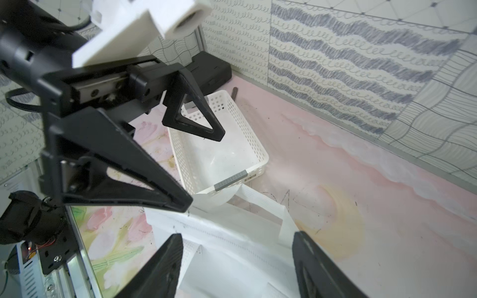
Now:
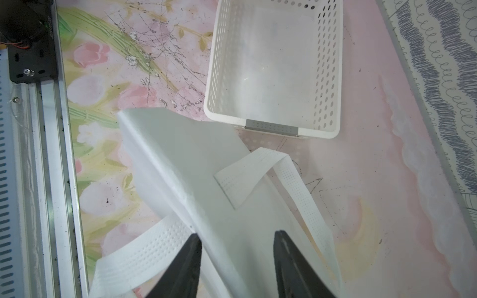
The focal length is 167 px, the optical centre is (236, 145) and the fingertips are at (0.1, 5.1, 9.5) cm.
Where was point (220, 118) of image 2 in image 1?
[197, 194]
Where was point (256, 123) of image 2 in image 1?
[220, 183]
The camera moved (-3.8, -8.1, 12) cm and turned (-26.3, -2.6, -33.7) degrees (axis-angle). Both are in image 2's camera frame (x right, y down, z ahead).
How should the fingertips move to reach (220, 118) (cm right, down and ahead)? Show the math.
Same point in image 1: (197, 194)
Lens distortion: small, but non-square pixels can throw off triangulation
Estimated depth: about 24.5 cm
Right of the camera: about -2.3 cm
Down from the camera: about -3.7 cm
Offset = (right, down, depth) - fingertips = (-2.3, -3.7, 24.5) - (0.1, 5.1, 9.5) = (-2.4, -8.8, 15.0) cm
If I closed now, would that point be between the fingertips? no
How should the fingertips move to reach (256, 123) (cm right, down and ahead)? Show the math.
Same point in image 1: (220, 183)
Lens distortion: small, but non-square pixels can throw off triangulation
Estimated depth: about 25.0 cm
Right of the camera: about 3.1 cm
Down from the camera: about -3.1 cm
Offset = (right, down, depth) - fingertips = (3.1, -3.1, 25.0) - (0.1, 5.1, 9.5) = (3.0, -8.2, 15.5) cm
If I closed now, would that point be between the fingertips? no
